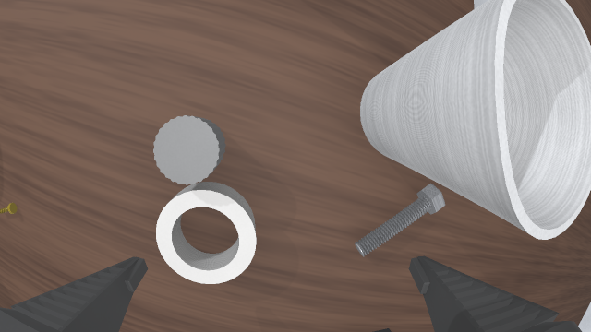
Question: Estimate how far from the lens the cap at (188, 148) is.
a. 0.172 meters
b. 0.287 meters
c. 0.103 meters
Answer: c

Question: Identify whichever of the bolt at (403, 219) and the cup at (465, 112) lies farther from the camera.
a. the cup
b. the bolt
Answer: b

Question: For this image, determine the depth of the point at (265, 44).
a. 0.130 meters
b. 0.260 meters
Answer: a

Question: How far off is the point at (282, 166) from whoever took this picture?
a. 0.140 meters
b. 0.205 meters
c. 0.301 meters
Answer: a

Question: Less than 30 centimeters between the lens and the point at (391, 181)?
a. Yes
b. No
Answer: a

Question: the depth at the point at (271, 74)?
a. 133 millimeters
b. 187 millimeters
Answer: a

